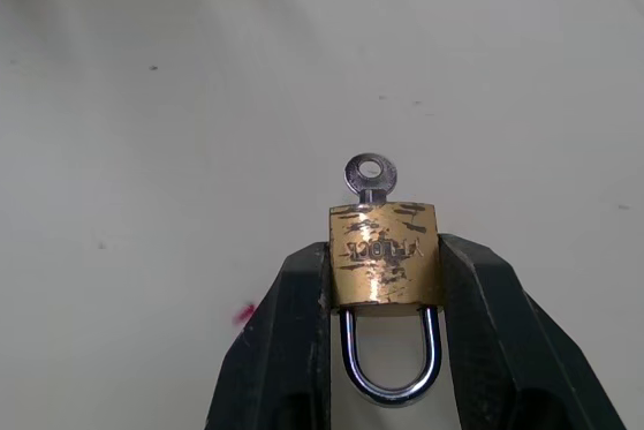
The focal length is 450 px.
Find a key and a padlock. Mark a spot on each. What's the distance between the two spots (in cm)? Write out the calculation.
Key: pixel (370, 178), depth ≈ 10.6 cm
Padlock: pixel (384, 257), depth ≈ 9.1 cm
Difference in the image plane ≈ 1.7 cm
Depth difference = 10.6 − 9.1 = 1.5 cm
Distance = √(difference in the image plane² + depth difference²) = √(1.7² + 1.5²) = 2.3 cm
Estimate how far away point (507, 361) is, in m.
0.062
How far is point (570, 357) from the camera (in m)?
0.064
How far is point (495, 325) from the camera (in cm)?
6.7
